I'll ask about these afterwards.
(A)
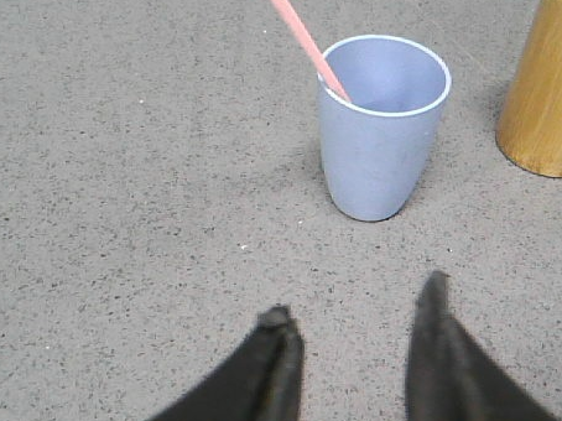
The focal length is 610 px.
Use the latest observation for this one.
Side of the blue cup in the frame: right.
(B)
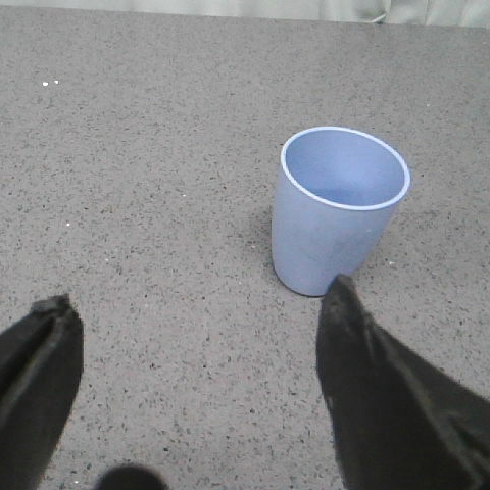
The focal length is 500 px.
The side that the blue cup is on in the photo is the right.
